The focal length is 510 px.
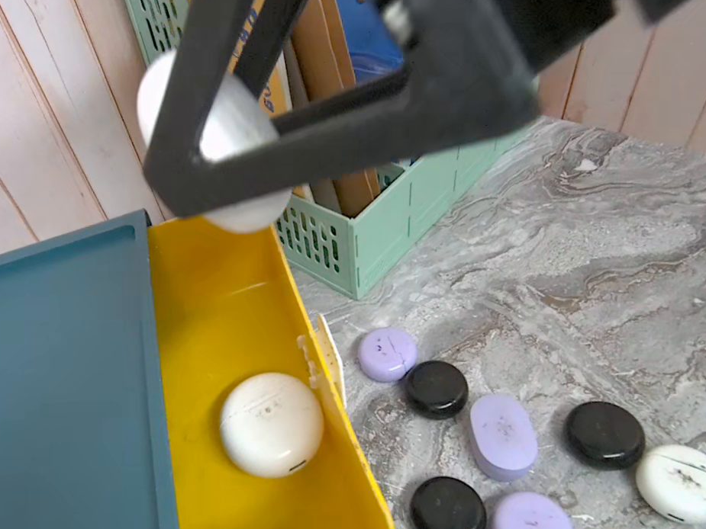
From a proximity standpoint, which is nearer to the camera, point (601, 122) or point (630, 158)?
point (630, 158)

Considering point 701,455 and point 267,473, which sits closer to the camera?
point 267,473

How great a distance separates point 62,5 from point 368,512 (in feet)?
1.608

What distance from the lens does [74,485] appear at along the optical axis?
15.2 centimetres

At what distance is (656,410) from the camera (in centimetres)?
41.6

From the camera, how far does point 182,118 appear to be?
10.2 centimetres

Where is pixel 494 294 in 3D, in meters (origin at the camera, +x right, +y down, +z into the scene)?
(0.122, 0.030, 0.501)

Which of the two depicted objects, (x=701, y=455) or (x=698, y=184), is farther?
(x=698, y=184)

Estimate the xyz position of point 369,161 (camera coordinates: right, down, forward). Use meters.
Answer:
(0.002, -0.018, 0.104)

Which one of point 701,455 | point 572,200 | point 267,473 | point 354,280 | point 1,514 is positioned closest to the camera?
point 1,514

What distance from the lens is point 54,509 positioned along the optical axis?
14.6 centimetres

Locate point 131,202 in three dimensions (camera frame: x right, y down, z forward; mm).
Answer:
(-256, -66, 567)

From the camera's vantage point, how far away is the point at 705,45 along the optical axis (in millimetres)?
634

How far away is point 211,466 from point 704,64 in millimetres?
655

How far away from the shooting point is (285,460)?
191mm

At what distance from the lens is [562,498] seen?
0.370 metres

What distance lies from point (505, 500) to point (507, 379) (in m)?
0.109

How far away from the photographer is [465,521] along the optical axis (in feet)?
1.112

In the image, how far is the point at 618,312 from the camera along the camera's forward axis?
48.1 centimetres

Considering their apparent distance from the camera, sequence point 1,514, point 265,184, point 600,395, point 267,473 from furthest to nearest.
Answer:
point 600,395 → point 267,473 → point 1,514 → point 265,184

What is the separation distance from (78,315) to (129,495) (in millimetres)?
89

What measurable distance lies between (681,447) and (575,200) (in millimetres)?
270

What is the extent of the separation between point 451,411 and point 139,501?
0.298m
